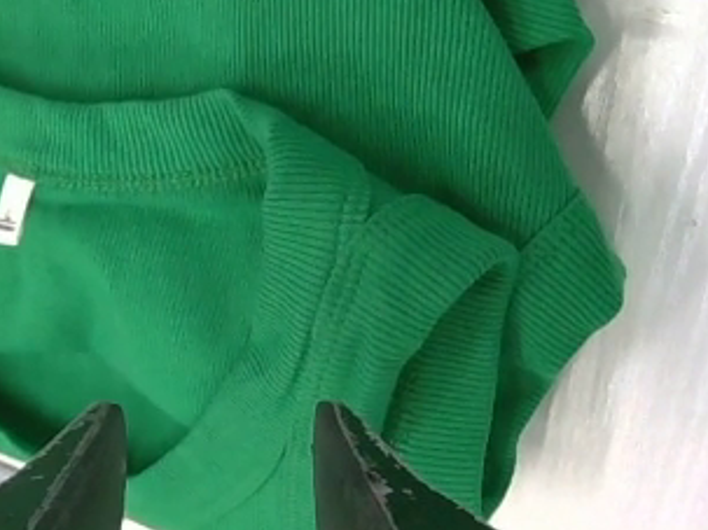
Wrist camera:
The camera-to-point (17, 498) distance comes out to 9.5 cm.
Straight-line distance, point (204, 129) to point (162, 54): 2.5 cm.
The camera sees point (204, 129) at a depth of 21.4 cm.
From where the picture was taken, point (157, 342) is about 23.7 cm away.
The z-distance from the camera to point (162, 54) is 22.4 cm.
